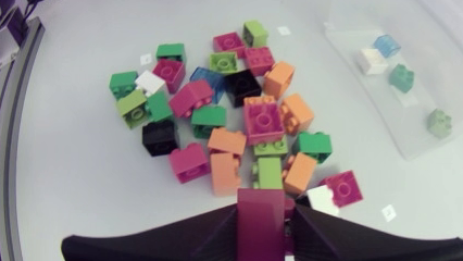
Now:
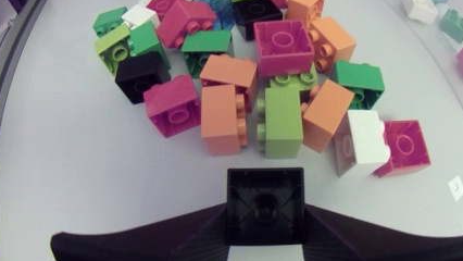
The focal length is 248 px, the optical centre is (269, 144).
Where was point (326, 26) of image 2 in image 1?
[294, 102]
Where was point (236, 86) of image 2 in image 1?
[233, 154]
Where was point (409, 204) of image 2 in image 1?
hidden
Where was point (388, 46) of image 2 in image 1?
[341, 106]
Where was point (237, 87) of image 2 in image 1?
[234, 154]
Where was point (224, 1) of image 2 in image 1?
[218, 76]
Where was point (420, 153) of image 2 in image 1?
[355, 193]
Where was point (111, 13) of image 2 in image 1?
[124, 75]
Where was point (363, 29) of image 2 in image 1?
[322, 93]
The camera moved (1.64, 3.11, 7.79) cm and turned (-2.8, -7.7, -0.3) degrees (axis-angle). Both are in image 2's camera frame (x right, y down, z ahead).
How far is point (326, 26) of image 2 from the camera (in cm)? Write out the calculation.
In image 1: (294, 102)
Lens distortion: too large to triangulate
Depth: about 15.8 cm
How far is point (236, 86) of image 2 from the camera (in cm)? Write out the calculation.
In image 1: (233, 154)
Lens distortion: small
With the camera's turn undone = (233, 154) rotated by (2.8, 7.7, 0.3) degrees = (267, 142)
Shift in y = 142 - 86 = 56 px
Pixels from centre = 142 - 144 = -2 px
Depth = (focal length * move down - pixels from centre * move ahead) / shift = (248 * 3.11 - (-2) * 7.79) / 56 = (771.28 - (-15.58)) / 56 = 786.86 / 56 = 14.1 cm
